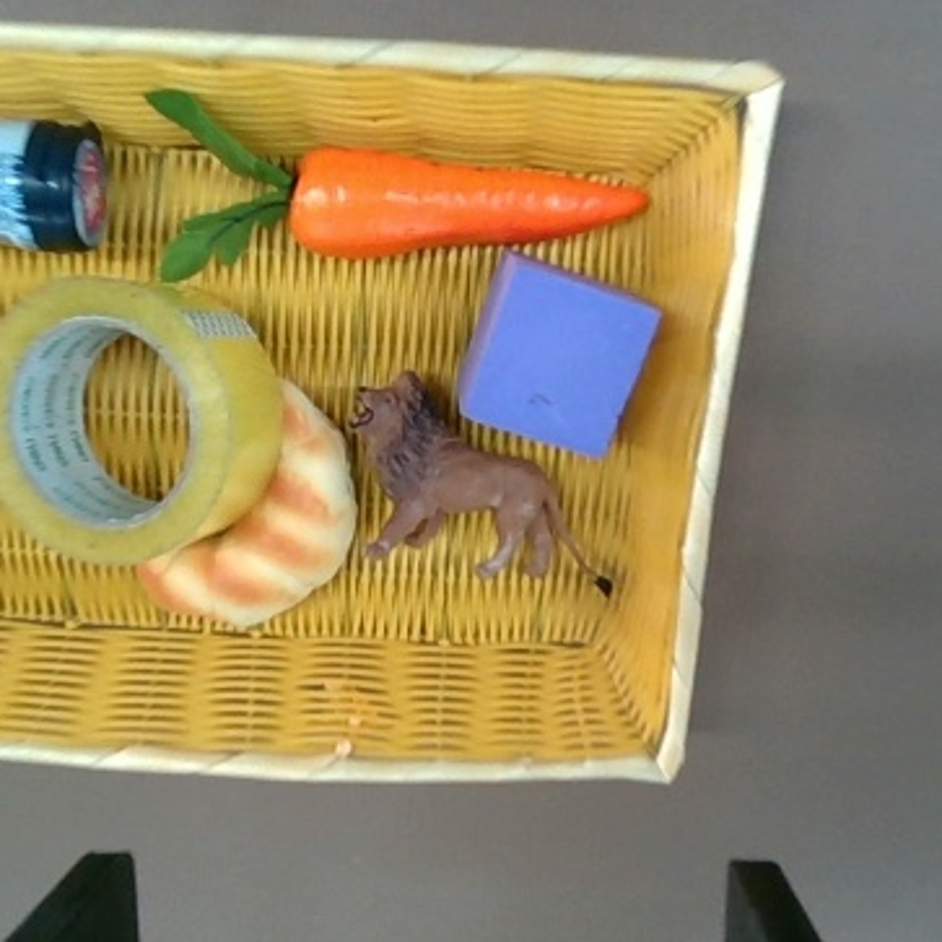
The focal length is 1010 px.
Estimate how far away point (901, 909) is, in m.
0.545
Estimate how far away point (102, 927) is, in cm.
13.7
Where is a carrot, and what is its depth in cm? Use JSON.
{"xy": [354, 203], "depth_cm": 38.7}
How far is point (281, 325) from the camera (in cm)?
43.6
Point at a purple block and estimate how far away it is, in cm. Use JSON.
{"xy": [561, 343], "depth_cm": 38.1}
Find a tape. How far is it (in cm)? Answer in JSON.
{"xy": [37, 455], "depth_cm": 40.5}
